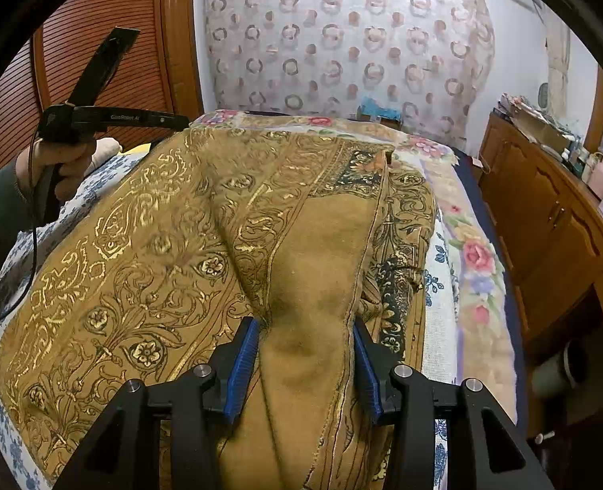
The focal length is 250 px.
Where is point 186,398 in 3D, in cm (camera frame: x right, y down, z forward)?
(-3.4, 4.4, 5.7)

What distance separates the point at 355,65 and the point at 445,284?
189.0cm

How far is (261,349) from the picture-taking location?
9.7 centimetres

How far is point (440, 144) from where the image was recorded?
3.792 feet

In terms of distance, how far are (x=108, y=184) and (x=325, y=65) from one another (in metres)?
1.825

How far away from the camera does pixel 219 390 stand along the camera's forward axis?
0.066m

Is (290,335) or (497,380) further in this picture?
(497,380)

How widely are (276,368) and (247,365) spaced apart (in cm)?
1.2

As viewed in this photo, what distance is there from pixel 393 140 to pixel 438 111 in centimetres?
77.9

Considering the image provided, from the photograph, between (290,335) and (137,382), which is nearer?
(137,382)

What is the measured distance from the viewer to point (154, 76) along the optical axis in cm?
89.1

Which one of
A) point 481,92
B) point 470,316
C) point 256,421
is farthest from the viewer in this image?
point 481,92

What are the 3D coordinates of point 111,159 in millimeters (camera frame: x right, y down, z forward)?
(-351, -167, 347)

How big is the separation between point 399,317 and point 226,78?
2299mm

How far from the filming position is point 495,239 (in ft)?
2.064

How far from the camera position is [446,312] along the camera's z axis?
0.449ft

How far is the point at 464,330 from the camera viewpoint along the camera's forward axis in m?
0.402

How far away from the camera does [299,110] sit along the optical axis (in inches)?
71.62

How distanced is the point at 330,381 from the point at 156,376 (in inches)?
3.23

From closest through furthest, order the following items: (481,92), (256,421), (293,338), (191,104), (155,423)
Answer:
(155,423)
(256,421)
(293,338)
(481,92)
(191,104)

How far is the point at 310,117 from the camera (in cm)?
129.4

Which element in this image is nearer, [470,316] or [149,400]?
[149,400]

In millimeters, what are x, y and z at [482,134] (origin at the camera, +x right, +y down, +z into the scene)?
(1376, -881, 1416)
